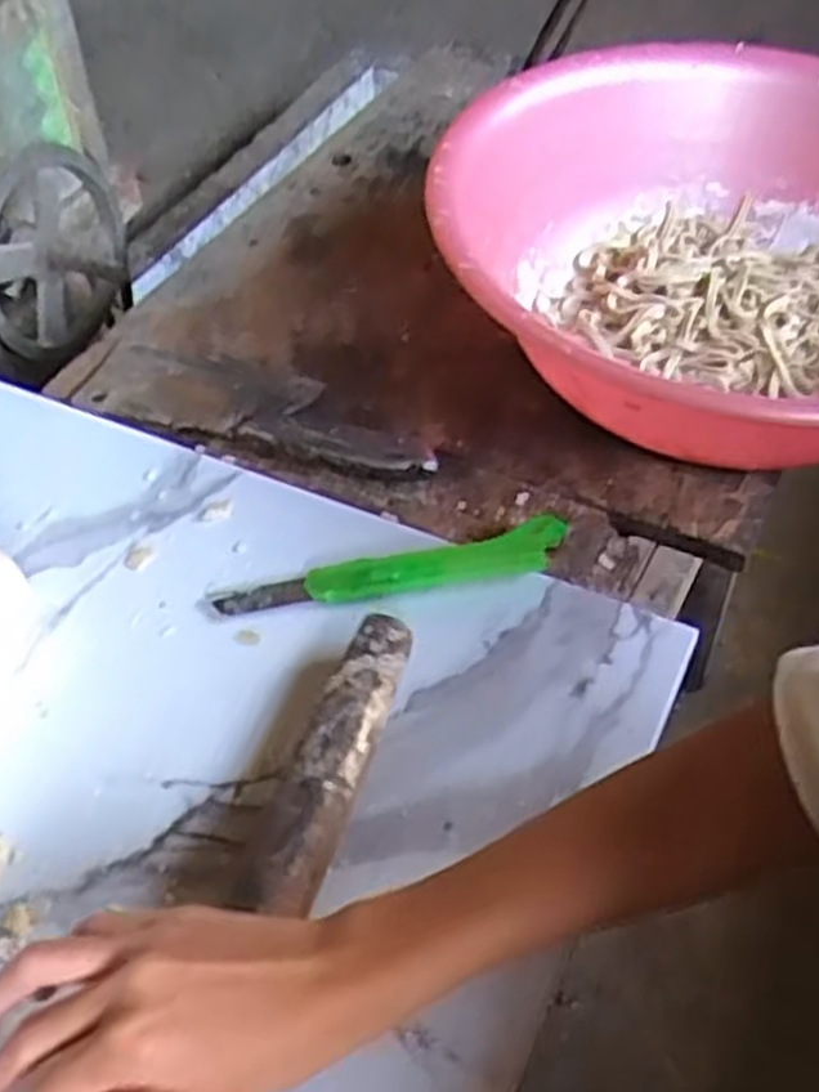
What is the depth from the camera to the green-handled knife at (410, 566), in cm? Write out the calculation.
Opposite edges: (216, 612), (568, 529)
Actual span across the line of sight ~ 20.0 cm
Span in pixels = sqrt((568 - 216)**2 + (612 - 529)**2) = 362 px
Focal length ~ 1020 px
Distance = focal length * actual span / span in pixels = 1020 * 20.0 / 362 = 56.4 cm
